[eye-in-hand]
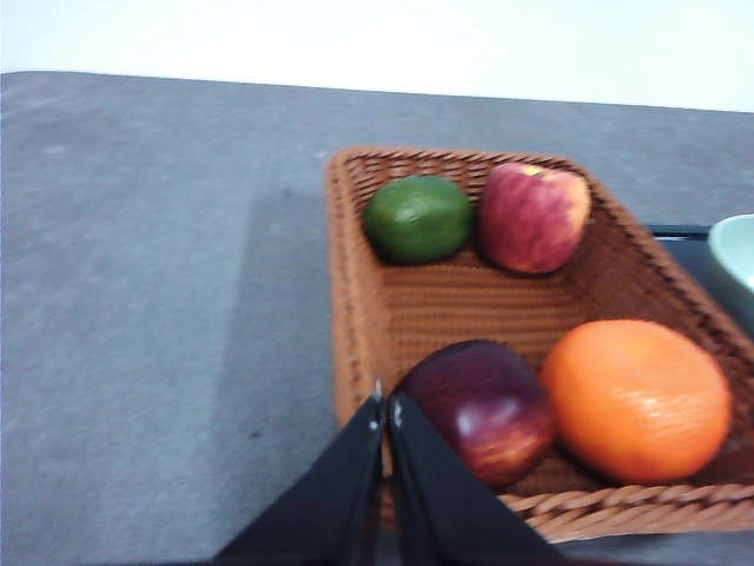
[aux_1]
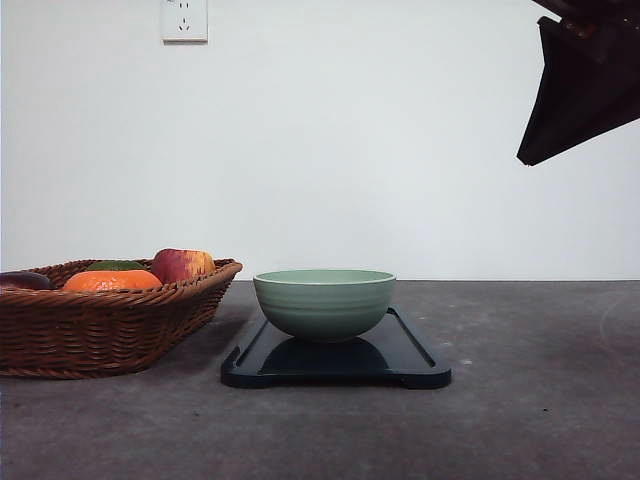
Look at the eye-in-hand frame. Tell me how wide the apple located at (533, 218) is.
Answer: Around 2.7in, I'd say.
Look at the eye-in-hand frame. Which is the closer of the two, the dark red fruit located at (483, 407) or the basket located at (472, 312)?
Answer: The dark red fruit is closer to the camera.
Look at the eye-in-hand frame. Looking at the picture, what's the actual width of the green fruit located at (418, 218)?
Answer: Around 2.9in, I'd say.
